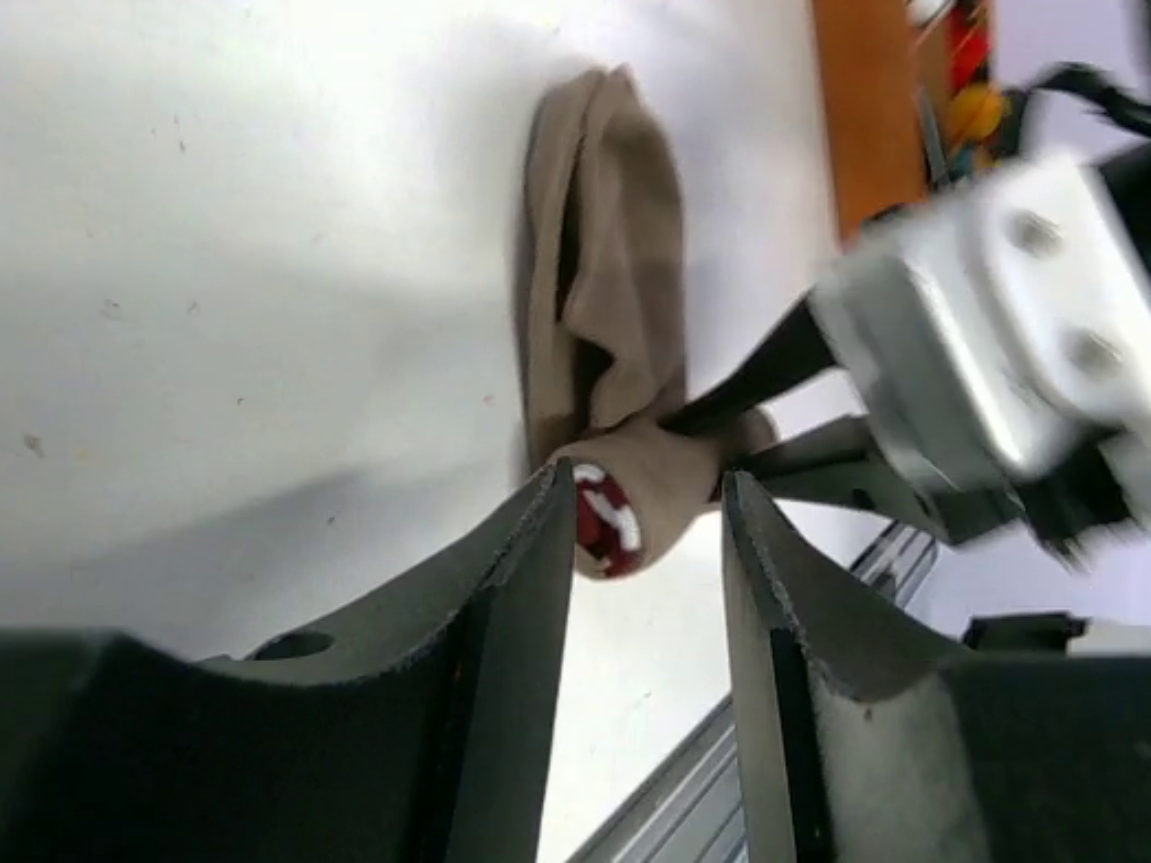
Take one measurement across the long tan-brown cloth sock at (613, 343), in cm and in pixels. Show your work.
Real span ≈ 12.0 cm
Opposite edges: (535, 126), (682, 532)
Span in the image = √((682 - 535)² + (532 - 126)²) = 432 px
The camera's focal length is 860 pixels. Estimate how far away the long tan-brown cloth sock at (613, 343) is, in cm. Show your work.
Distance = focal length · real span / span in the image = 860 · 12.0 / 432 = 23.9 cm
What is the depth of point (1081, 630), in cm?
46.8
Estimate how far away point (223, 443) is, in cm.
16.1
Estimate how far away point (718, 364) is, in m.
0.355
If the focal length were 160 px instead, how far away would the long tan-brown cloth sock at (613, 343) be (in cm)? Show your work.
Distance = focal length · real span / span in the image = 160 · 12.0 / 432 = 4.4 cm
